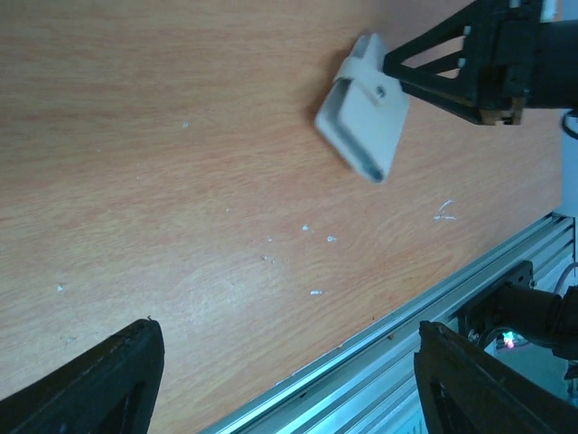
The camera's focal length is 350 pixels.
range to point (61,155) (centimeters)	18
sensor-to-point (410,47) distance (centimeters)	26
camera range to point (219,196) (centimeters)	23
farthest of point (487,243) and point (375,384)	point (487,243)
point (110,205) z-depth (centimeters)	20
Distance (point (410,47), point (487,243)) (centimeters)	31
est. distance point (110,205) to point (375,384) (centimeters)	29
